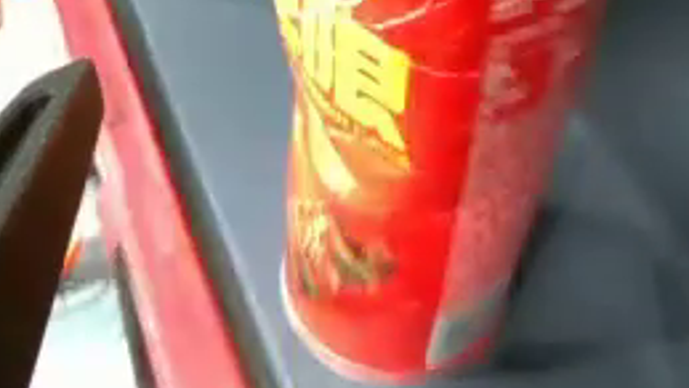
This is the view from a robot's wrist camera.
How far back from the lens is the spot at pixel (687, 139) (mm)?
318 mm
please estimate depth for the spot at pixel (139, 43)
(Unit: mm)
334 mm
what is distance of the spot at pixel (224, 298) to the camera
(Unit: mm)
282 mm
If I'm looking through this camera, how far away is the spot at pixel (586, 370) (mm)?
276 mm
